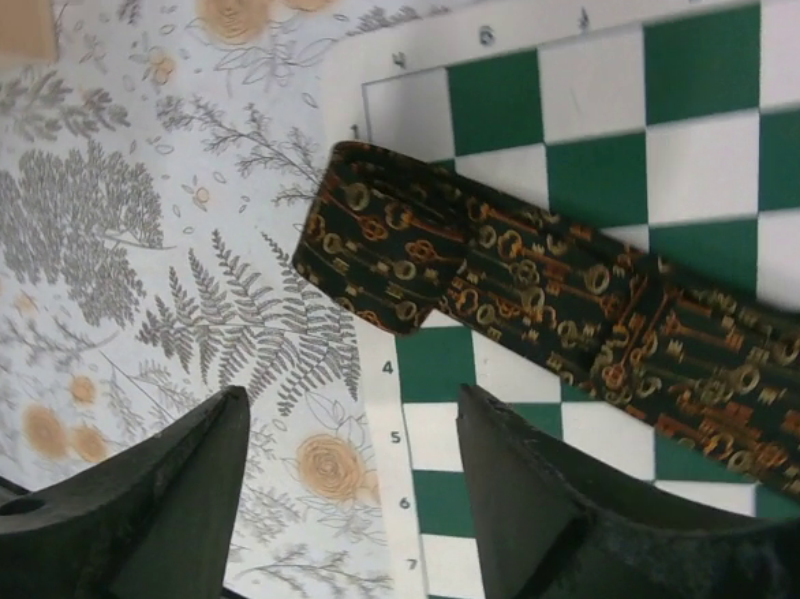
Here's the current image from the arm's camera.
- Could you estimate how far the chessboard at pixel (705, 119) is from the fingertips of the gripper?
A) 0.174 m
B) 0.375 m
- A) 0.174 m
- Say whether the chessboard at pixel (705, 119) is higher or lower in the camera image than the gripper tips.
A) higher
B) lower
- A) higher
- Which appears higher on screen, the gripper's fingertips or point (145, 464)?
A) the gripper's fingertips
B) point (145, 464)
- A) the gripper's fingertips
